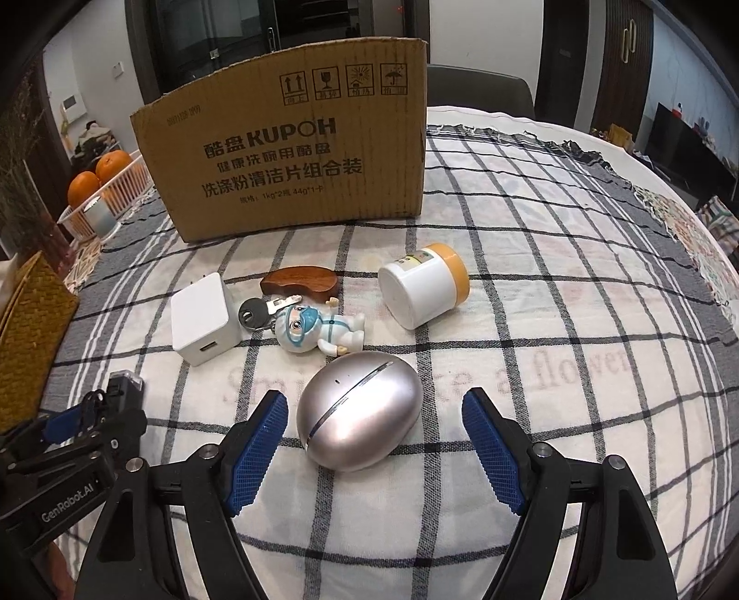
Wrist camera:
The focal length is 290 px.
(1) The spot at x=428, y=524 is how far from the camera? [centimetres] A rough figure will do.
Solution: 11
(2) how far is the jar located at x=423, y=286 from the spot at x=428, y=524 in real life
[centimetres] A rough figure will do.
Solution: 12
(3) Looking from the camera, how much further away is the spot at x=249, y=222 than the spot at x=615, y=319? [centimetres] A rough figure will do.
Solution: 6
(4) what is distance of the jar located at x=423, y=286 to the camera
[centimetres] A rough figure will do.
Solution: 14
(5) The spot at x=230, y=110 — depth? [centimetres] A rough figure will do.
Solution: 14
